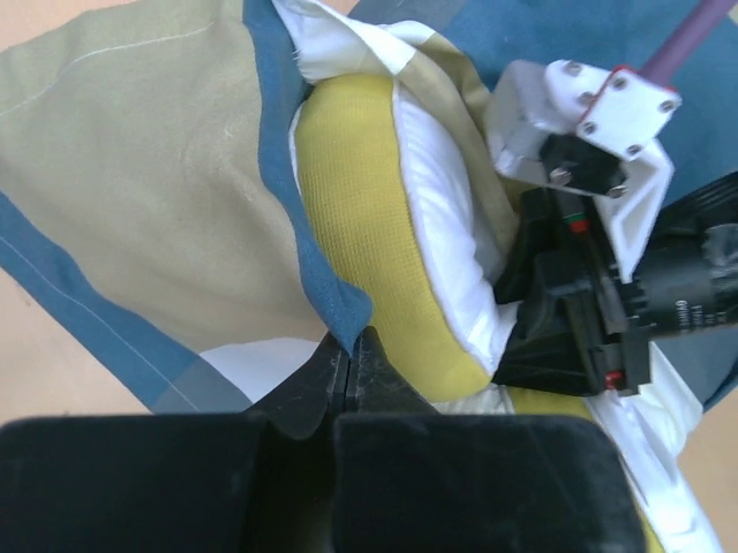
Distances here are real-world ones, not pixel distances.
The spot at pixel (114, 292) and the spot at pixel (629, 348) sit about twenty-six centimetres from each other.
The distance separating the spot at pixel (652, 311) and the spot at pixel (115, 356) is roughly thirty centimetres.
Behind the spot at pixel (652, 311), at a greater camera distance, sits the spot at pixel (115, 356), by ten centimetres.
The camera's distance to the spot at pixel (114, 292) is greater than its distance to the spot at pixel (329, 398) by seventeen centimetres.
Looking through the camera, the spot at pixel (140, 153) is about twenty-one centimetres away.
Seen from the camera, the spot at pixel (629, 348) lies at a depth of nineteen centimetres.
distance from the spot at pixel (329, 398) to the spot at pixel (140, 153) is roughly eighteen centimetres
